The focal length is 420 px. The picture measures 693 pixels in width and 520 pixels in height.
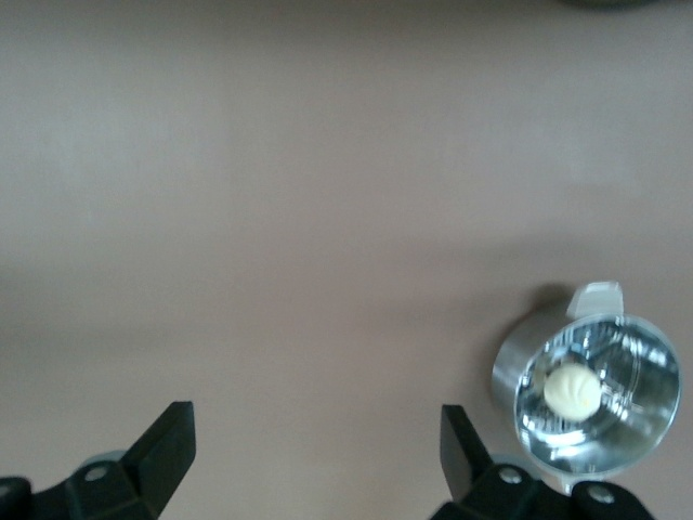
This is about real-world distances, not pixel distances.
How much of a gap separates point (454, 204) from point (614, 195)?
0.23 m

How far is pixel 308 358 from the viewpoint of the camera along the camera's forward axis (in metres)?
0.60

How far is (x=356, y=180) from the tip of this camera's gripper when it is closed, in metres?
0.43

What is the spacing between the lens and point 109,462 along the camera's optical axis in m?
0.11

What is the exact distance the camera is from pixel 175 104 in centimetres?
51.9

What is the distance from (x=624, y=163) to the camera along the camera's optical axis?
1.916ft

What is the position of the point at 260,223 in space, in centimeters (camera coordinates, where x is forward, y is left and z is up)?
(55.5, 11.7, 5.0)

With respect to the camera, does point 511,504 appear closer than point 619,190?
Yes

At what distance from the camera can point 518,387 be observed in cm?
55.6

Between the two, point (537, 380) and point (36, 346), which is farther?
point (537, 380)

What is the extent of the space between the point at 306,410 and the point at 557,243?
1.427ft

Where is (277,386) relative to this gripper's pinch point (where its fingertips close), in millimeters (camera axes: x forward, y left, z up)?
(438, 92, -119)

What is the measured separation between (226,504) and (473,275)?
1.656 ft

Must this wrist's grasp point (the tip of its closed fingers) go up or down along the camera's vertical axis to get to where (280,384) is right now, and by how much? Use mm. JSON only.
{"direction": "down", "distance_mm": 116}

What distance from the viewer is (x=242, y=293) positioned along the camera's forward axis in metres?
0.57

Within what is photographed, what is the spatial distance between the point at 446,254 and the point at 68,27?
54.8 cm

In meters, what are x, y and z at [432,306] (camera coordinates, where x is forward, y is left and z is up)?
(0.599, -0.119, -0.063)

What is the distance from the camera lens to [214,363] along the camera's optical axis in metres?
0.59

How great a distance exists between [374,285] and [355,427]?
0.22 metres

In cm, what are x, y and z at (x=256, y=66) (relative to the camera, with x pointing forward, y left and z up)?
(51.9, 11.6, 24.3)

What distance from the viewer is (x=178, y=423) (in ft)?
0.44

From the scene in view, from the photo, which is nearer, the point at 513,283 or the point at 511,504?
the point at 511,504

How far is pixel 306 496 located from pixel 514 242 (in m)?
0.49

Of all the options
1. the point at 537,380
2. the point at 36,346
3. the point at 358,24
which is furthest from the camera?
the point at 537,380

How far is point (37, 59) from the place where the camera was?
49.7 cm

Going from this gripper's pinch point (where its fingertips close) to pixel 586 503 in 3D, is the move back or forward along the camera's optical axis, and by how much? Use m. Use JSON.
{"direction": "back", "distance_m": 0.070}

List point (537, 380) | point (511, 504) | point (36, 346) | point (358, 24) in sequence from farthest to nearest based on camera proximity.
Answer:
1. point (537, 380)
2. point (36, 346)
3. point (358, 24)
4. point (511, 504)
